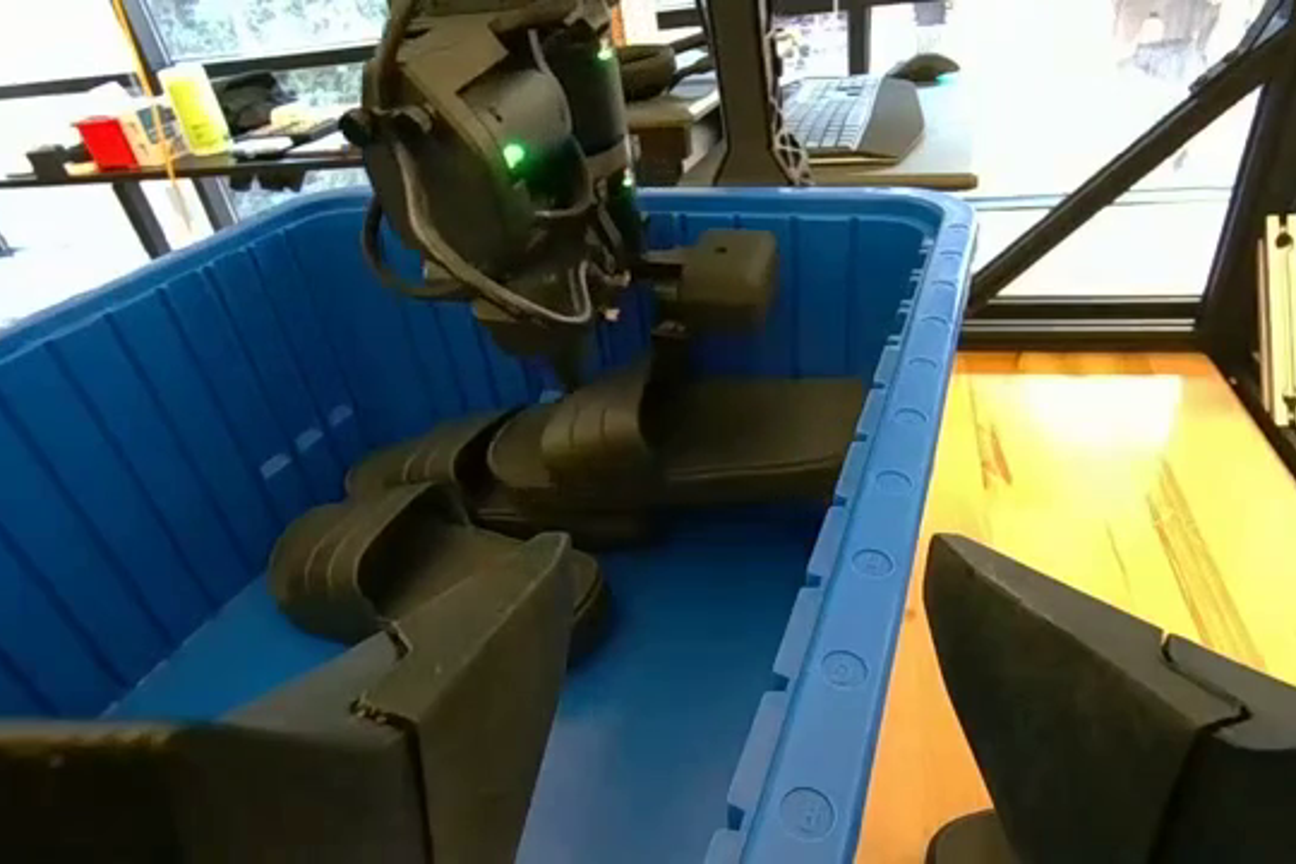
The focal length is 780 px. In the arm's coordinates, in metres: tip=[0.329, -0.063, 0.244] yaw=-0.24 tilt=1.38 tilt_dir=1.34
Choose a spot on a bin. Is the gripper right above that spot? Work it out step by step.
Bin: at (128, 433)
Going straight down, the gripper lands: below the picture
Offset right in the picture ≈ -0.278 m
Offset up in the picture ≈ 0.230 m
Picture right, in the arm's axes = (cos(yaw), sin(yaw)) = (cos(-0.24), sin(-0.24)) = (0.971, -0.238)
Picture up, in the arm's axes = (-sin(yaw), cos(yaw)) = (0.238, 0.971)
Move = offset right × picture right + offset up × picture up = -0.278 × (0.971, -0.238) + 0.230 × (0.238, 0.971) = (-0.215, 0.289) m
Goal = tip + move = (0.329, -0.063) + (-0.215, 0.289) = (0.114, 0.226) m
Length of the move = √((-0.215)² + 0.289²) = 0.360 m
Lined up (within 0.02 m)? 0.360 ≥ 0.02, so no
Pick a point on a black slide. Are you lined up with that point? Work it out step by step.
Black slide: at (762, 445)
Going straight down, the gripper lands: below the picture
Offset right in the picture ≈ 0.020 m
Offset up in the picture ≈ 0.218 m
Picture right, in the arm's axes = (cos(yaw), sin(yaw)) = (cos(-0.24), sin(-0.24)) = (0.971, -0.238)
Picture up, in the arm's axes = (-sin(yaw), cos(yaw)) = (0.238, 0.971)
Move = offset right × picture right + offset up × picture up = 0.020 × (0.971, -0.238) + 0.218 × (0.238, 0.971) = (0.071, 0.207) m
Goal = tip + move = (0.329, -0.063) + (0.071, 0.207) = (0.400, 0.144) m
Length of the move = √(0.071² + 0.207²) = 0.219 m
Lined up (within 0.02 m)? 0.219 ≥ 0.02, so no
